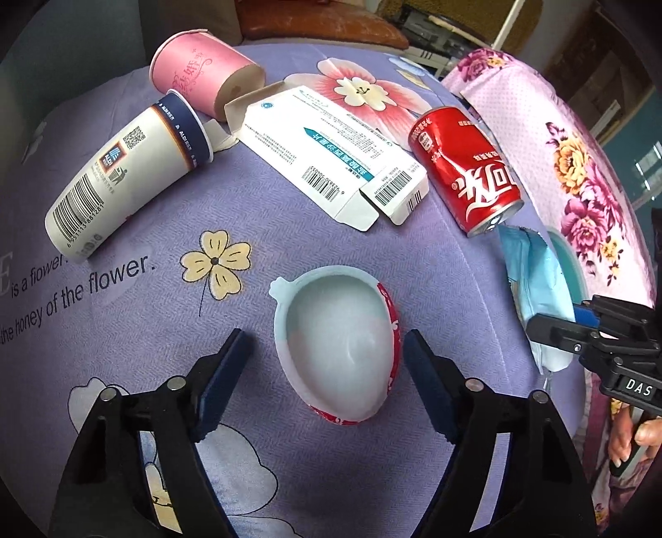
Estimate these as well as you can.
Is the distance from the camera to the surface at (x=221, y=281) greater than the distance to the surface at (x=187, y=384)? Yes or no? Answer: yes
i need the depth for the surface at (x=132, y=231)
Answer in centimeters. Roughly is fine. Answer in a sentence. Answer: The estimated depth of the surface at (x=132, y=231) from the camera is 13 cm.
For this image, determine the depth of the surface at (x=318, y=438). Answer in centimeters. Roughly is fine. Answer in a sentence. Answer: From the viewpoint of this photo, the surface at (x=318, y=438) is 11 cm away.
If I'm looking through this camera, how far away is the surface at (x=347, y=116) in centimeters? Roughly is fine. Answer in a sentence. Answer: The camera's distance to the surface at (x=347, y=116) comes out to 17 cm.
I'd like to know which is nearer the camera: the surface at (x=122, y=248) or the surface at (x=328, y=51). Answer in a sentence. Answer: Between the surface at (x=328, y=51) and the surface at (x=122, y=248), the nearer to the camera turns out to be the surface at (x=122, y=248).
How far from the surface at (x=187, y=384) is the surface at (x=221, y=281) in centimeters? Roughly is fine. Answer in a sentence. Answer: Going straight from the surface at (x=221, y=281) to the surface at (x=187, y=384) covers 7 cm.
